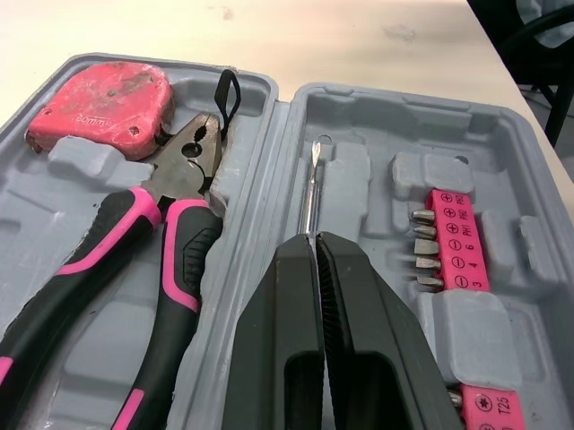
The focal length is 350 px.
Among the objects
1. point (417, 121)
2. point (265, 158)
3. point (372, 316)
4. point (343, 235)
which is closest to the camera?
point (372, 316)

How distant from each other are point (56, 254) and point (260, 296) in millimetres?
98

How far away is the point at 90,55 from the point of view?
0.626ft

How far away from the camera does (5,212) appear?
5.56 inches

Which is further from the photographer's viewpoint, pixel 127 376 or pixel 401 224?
pixel 401 224

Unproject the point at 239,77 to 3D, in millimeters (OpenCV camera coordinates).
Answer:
(-26, -76, 188)

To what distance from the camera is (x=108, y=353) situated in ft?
0.365

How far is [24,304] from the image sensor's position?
11.8 centimetres

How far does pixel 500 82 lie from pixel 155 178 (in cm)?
22.6

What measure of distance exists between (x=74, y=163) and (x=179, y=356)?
9.9 cm

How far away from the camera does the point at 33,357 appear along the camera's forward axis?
10.4 cm

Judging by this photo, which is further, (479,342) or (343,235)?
(343,235)

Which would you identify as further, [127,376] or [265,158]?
[265,158]

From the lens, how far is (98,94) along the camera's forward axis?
0.565 feet

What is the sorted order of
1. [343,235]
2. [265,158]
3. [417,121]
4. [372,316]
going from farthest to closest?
[417,121], [265,158], [343,235], [372,316]

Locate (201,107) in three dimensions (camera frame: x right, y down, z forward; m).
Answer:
(-0.048, -0.061, 0.191)

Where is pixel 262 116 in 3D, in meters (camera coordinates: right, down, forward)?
(-0.013, -0.051, 0.173)

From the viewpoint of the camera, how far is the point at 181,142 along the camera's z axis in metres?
0.160

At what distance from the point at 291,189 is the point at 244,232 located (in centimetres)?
2.8

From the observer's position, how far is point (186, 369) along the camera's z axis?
0.344 ft

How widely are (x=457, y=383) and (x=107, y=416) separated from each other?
0.104 m

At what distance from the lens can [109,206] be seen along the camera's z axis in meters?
0.134

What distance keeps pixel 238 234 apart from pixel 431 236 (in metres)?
0.076
